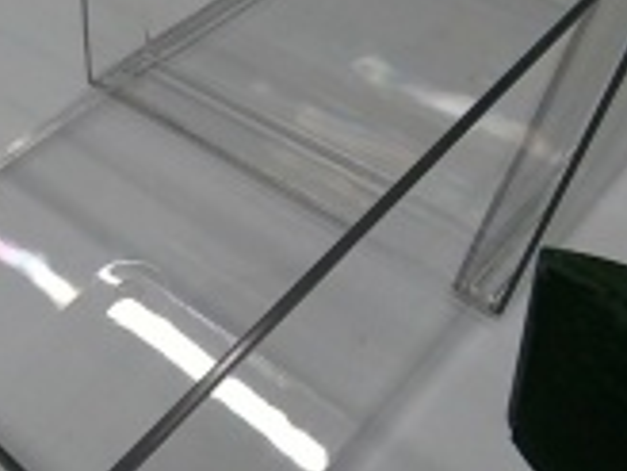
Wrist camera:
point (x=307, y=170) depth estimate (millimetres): 269
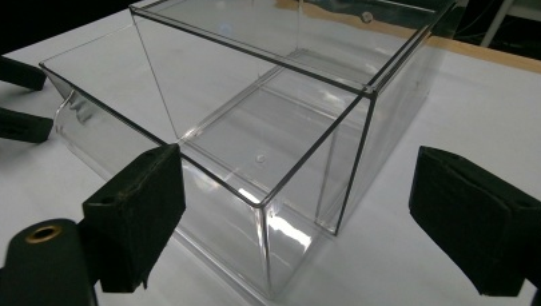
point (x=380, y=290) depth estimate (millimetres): 164
